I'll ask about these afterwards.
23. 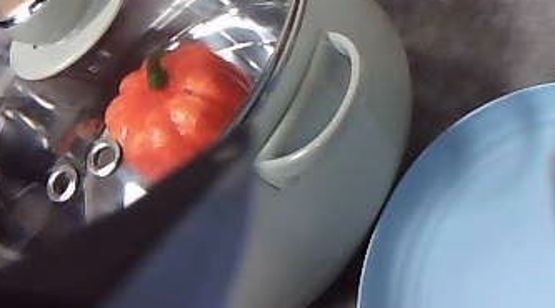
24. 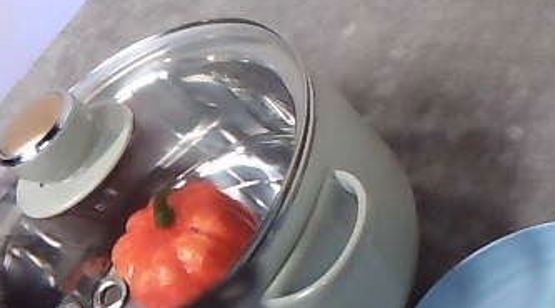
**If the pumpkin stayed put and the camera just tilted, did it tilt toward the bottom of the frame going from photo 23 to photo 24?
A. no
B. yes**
A.

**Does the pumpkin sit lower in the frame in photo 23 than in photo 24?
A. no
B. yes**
A.

